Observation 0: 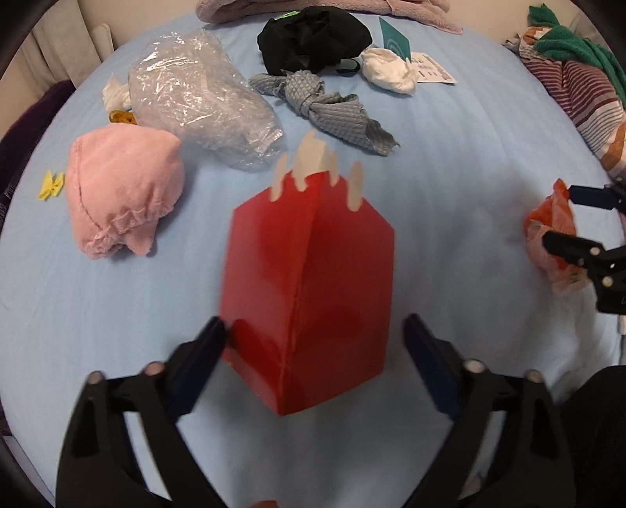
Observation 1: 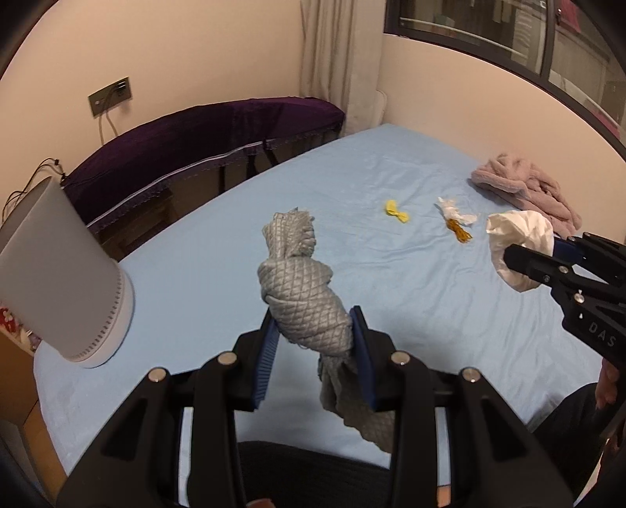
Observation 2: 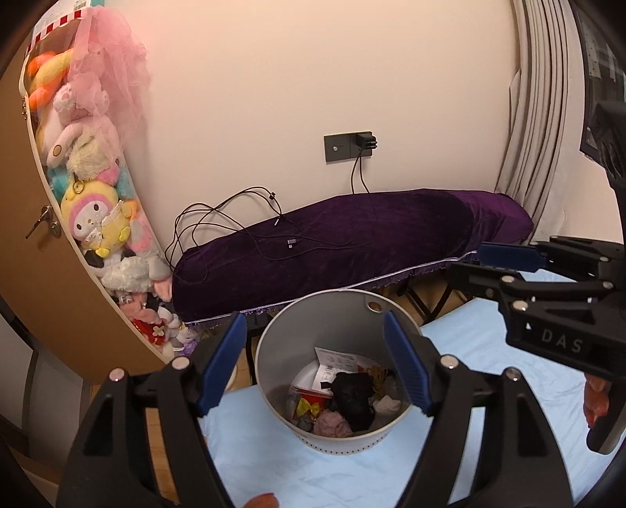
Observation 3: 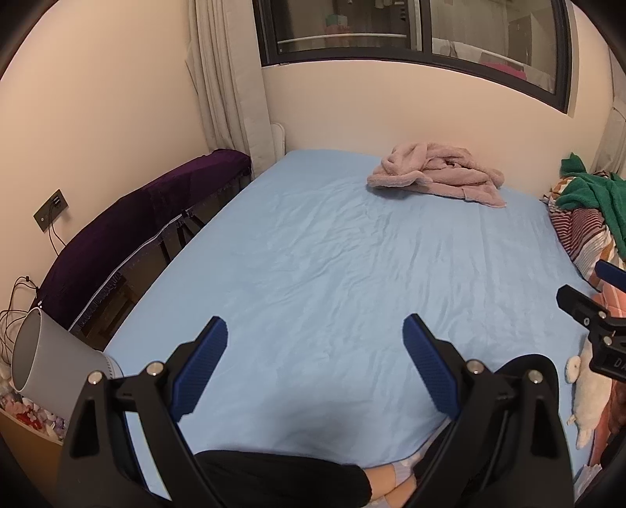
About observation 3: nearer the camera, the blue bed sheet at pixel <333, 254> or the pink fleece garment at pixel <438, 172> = The blue bed sheet.
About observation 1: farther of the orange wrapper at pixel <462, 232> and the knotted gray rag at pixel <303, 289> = The orange wrapper.
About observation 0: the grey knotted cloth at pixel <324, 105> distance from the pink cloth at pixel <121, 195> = 15 centimeters.
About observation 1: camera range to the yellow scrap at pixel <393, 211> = 54 centimeters.
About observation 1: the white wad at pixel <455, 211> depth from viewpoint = 53 centimeters.
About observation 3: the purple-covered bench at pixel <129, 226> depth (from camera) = 69 centimeters.
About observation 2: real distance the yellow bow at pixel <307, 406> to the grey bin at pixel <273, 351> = 20 centimeters.
